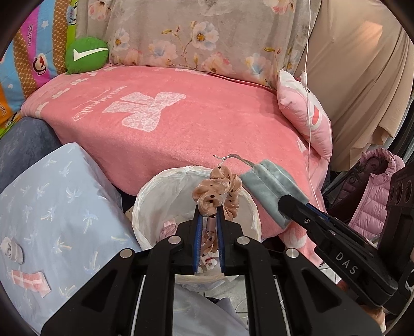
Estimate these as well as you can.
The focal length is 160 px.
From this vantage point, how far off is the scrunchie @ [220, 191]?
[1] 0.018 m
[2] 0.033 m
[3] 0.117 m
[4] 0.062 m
[3]
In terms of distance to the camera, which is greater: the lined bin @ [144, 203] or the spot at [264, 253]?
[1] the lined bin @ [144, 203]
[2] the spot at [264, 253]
[1]
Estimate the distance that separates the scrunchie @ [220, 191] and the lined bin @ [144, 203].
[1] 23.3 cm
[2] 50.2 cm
[1]
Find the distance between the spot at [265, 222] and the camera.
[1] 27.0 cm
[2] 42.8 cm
[2]
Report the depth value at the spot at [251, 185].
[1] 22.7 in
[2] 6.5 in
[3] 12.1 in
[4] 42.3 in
[2]
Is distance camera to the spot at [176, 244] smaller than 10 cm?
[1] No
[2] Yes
[2]
